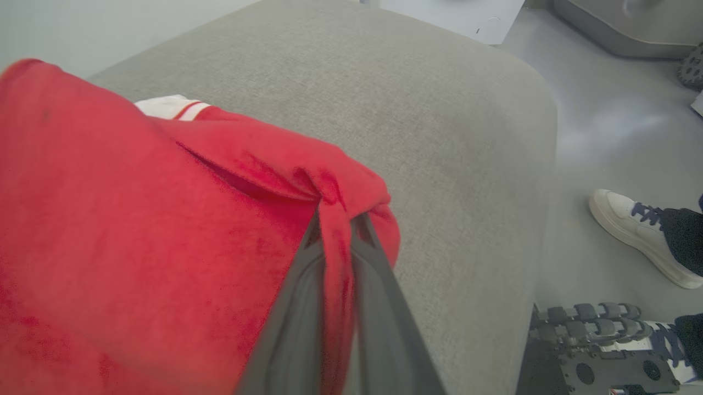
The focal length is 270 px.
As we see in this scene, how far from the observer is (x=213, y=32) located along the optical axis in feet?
1.237

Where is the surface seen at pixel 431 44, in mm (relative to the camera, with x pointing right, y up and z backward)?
(125, 220, -401)

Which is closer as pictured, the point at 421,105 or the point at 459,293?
the point at 459,293

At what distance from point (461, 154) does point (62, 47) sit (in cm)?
56.4

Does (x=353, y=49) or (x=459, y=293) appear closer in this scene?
(x=459, y=293)

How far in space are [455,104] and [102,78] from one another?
40.0 cm

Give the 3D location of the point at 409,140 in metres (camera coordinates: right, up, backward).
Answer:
(0.058, 0.047, -0.256)

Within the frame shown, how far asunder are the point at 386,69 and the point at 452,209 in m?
0.204

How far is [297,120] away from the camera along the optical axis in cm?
25.3

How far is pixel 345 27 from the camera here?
411 millimetres

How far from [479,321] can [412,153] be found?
0.471ft

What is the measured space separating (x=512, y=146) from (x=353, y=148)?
17.7cm

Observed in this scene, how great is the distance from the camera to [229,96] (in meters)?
0.268

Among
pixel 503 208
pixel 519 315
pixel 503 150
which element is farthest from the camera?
pixel 503 150

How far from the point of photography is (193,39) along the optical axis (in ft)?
1.177

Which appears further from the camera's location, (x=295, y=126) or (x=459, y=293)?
(x=295, y=126)

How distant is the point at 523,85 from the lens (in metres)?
0.357

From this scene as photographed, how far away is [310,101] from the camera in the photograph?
275 mm

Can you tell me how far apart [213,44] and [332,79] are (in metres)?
0.179

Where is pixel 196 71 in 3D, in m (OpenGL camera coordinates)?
(-0.174, 0.134, -0.300)

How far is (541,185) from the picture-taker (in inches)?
10.11

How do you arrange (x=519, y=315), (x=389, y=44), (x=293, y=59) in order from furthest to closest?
(x=389, y=44) → (x=293, y=59) → (x=519, y=315)

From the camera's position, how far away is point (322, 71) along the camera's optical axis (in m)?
0.314
